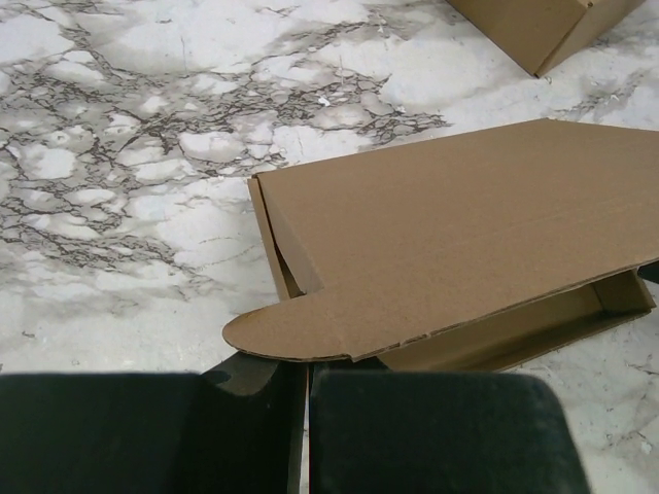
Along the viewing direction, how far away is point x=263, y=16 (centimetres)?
29.8

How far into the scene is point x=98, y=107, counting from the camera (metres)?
0.252

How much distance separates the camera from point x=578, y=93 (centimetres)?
31.8

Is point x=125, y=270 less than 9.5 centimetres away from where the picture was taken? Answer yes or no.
no

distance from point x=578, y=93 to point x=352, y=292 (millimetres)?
314

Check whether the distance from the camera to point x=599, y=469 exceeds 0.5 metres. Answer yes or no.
no

